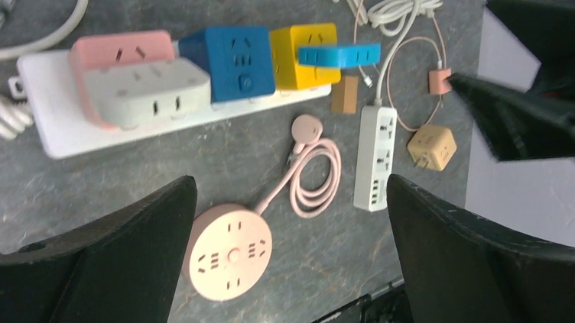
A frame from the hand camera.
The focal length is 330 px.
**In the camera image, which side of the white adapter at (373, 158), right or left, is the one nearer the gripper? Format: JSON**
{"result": "left"}

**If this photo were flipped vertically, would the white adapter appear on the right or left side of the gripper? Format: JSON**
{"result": "right"}

